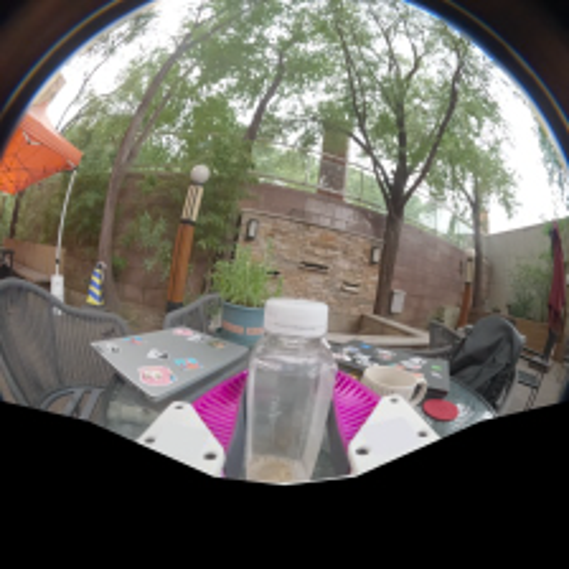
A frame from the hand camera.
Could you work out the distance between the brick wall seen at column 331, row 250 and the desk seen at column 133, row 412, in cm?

~329.0 centimeters

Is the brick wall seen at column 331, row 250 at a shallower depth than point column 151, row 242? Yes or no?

No

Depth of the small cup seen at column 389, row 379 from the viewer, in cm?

~32.5 centimeters

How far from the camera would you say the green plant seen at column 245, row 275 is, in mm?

~618 millimeters

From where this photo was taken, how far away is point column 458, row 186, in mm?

~2984 millimeters

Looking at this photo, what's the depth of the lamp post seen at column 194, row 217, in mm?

~2241 millimeters

